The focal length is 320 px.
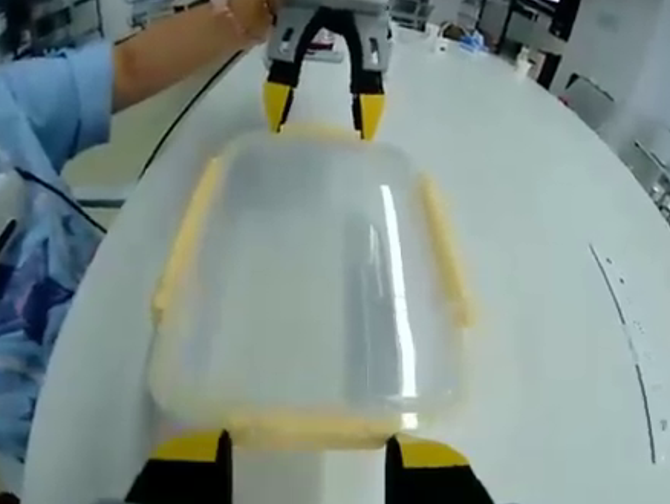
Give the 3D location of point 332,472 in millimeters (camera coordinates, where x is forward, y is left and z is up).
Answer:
(153, -1, -125)

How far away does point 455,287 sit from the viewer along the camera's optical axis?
152 mm

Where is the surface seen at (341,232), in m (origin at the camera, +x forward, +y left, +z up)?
(0.275, -0.006, 0.017)

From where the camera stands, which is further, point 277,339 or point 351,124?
point 351,124

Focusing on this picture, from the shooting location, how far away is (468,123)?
0.514 meters

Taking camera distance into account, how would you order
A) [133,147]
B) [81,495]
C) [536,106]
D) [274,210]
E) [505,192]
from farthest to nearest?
[133,147] → [536,106] → [505,192] → [274,210] → [81,495]

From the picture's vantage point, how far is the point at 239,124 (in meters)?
0.396

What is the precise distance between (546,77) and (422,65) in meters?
3.105

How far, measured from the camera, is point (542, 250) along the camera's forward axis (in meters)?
0.313

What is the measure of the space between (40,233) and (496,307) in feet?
1.434

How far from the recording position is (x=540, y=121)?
676 mm

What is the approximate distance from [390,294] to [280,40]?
22.2 centimetres

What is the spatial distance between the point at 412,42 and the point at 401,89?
747mm

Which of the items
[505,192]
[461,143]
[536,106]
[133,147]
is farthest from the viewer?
[133,147]

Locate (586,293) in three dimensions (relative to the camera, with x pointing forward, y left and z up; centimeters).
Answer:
(28.4, -28.9, -3.4)

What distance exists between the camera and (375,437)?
0.340ft

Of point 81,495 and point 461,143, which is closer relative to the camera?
point 81,495

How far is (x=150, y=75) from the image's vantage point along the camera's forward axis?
31.2 cm

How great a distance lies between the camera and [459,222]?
0.315m

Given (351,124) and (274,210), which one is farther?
(351,124)

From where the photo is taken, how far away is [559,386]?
0.674 feet

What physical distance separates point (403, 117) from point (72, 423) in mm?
545

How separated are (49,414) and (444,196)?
16.39 inches
